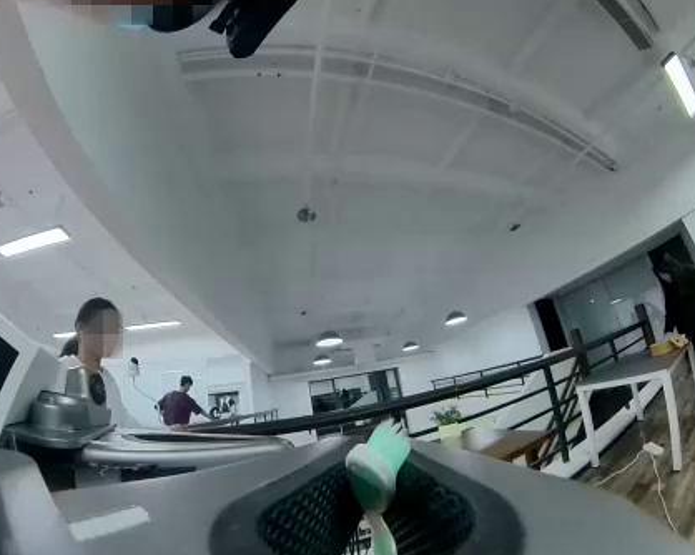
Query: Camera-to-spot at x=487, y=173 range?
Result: 10.0 ft.
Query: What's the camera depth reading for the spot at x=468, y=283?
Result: 20.0 ft.
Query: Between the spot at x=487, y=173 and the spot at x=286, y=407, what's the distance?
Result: 24.4 ft.
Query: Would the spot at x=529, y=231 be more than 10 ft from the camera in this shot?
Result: Yep.
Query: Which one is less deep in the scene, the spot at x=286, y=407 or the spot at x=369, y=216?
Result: The spot at x=369, y=216.
